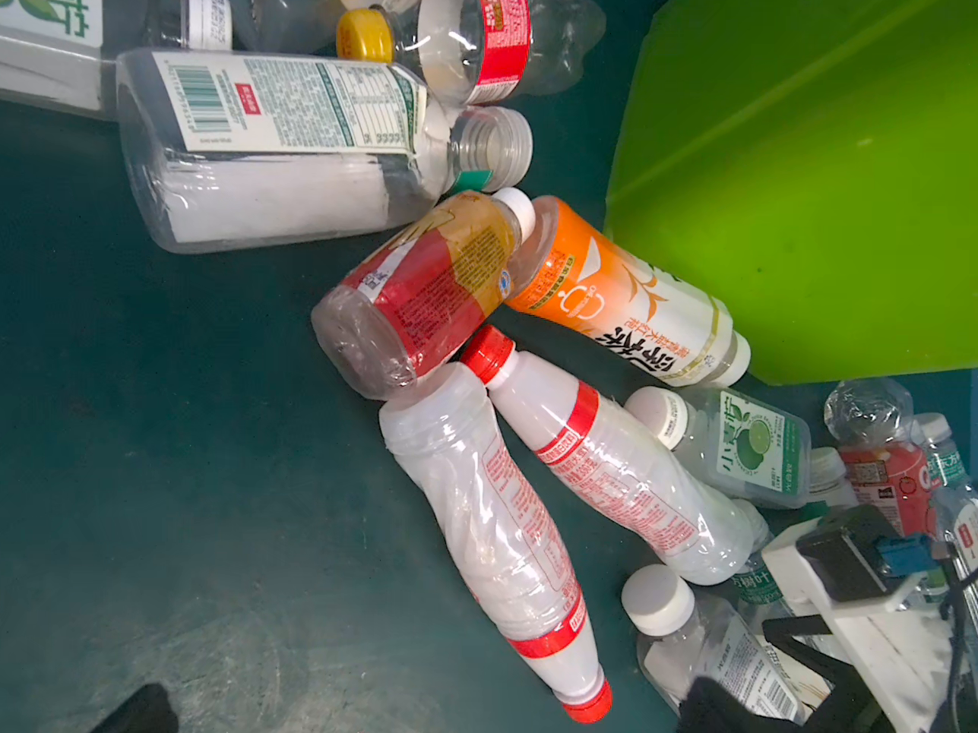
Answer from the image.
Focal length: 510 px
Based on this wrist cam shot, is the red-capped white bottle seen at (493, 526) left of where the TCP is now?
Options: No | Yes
No

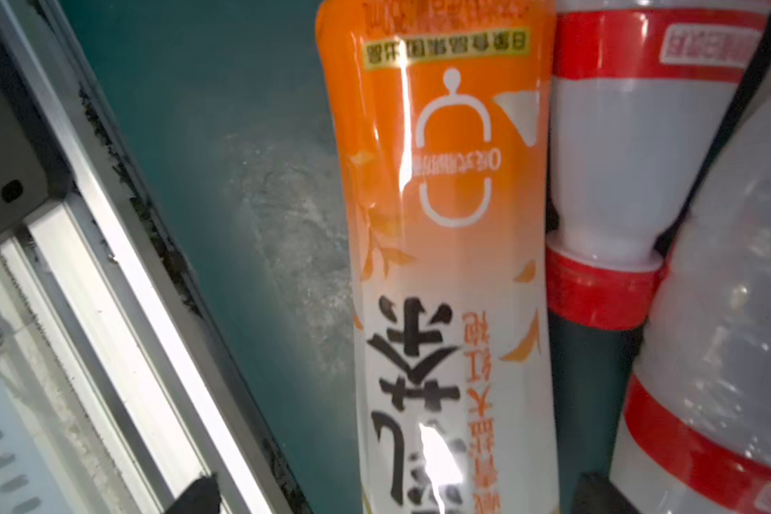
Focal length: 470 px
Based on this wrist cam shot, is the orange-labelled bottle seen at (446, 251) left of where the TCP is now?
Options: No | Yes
No

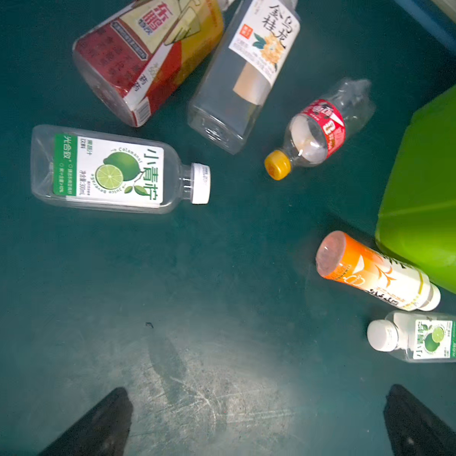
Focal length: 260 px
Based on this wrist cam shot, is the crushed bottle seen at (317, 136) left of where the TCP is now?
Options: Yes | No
No

